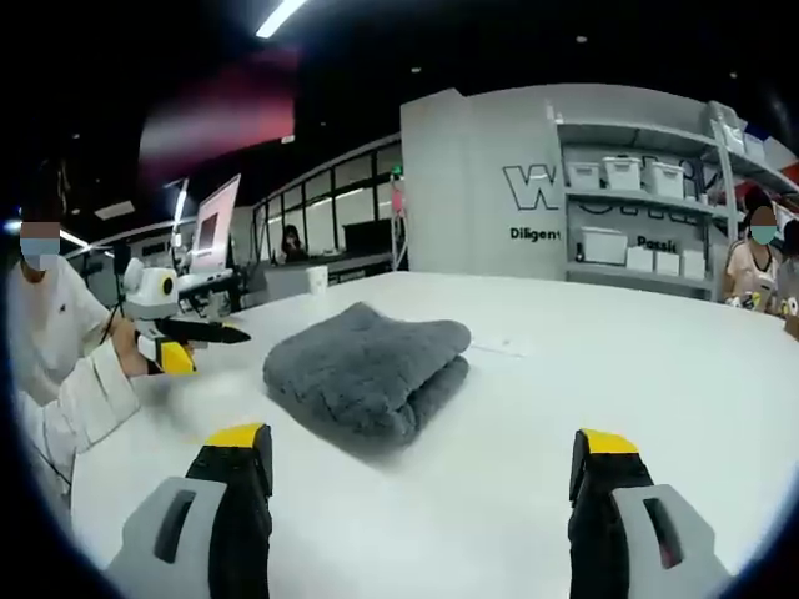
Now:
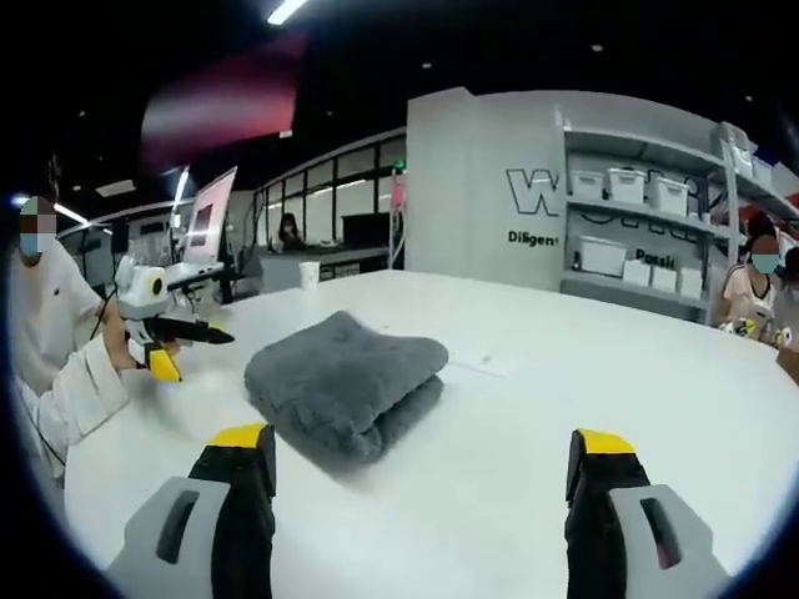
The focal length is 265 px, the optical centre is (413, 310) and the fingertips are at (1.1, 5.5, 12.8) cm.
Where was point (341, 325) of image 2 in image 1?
[359, 315]
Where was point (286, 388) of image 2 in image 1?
[310, 374]
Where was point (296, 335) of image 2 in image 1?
[314, 327]
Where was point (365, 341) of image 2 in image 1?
[385, 328]
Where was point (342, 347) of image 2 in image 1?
[363, 334]
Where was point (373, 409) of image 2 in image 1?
[407, 385]
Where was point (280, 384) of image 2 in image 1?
[303, 373]
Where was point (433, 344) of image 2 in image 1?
[455, 325]
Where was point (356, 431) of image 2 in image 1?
[390, 407]
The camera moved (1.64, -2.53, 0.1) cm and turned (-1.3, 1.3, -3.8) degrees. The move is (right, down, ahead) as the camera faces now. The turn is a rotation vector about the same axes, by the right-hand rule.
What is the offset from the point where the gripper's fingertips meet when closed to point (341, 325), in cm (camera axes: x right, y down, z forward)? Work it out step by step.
In image 1: (359, 315)
Lens distortion: small
With the camera's turn undone = (359, 315) rotated by (1.3, -1.3, 3.8) degrees = (353, 305)
Shift in y = 305 - 325 = -20 px
Pixels from centre = 305 - 310 = -5 px
Depth = (focal length * move down - pixels from centre * move ahead) / shift = (265 * (-2.53) - (-5) * 0.1) / (-20) = (-670.45 - (-0.5)) / (-20) = -669.95 / (-20) = 33.5 cm
Right of the camera ~ -9.4 cm
Down from the camera ~ 1.8 cm
From the fingertips = (right, down, depth) - fingertips = (-9.4, 1.8, 33.5) - (1.1, 5.5, 12.8) = (-10.5, -3.7, 20.7) cm
Between the fingers? no
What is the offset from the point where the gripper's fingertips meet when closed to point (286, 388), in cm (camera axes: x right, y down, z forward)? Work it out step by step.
In image 1: (310, 374)
Lens distortion: too large to triangulate
Estimated depth ~ 21.3 cm
Right of the camera ~ -11.5 cm
Down from the camera ~ 7.1 cm
From the fingertips = (right, down, depth) - fingertips = (-11.5, 7.1, 21.3) - (1.1, 5.5, 12.8) = (-12.6, 1.6, 8.5) cm
Between the fingers? no
